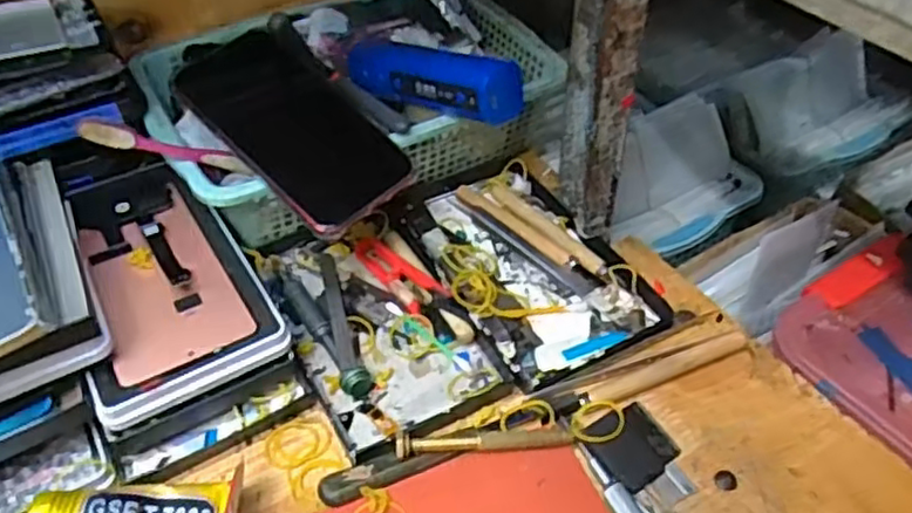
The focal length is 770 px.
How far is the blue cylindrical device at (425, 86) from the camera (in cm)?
48.8
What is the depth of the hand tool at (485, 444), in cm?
39.5
